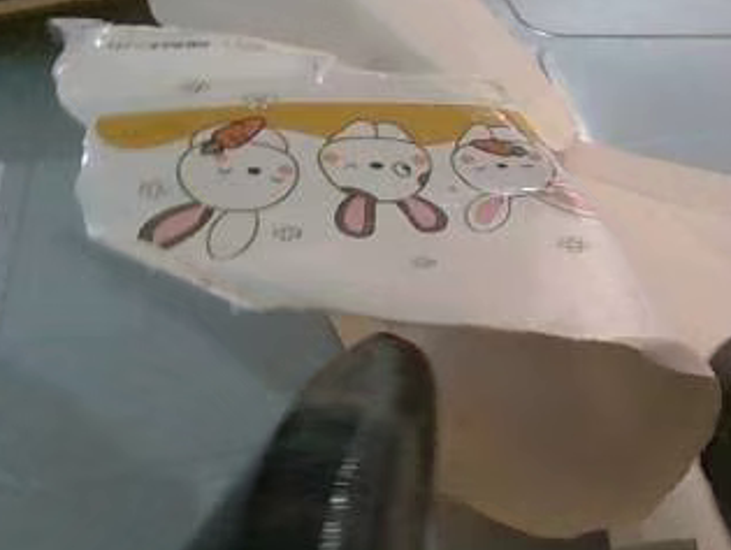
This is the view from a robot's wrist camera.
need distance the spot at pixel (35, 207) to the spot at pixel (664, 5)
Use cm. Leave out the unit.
19
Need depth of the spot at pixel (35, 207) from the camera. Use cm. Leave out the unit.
17
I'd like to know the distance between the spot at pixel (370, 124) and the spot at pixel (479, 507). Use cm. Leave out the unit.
6
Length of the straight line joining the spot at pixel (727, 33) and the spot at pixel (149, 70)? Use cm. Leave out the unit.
18
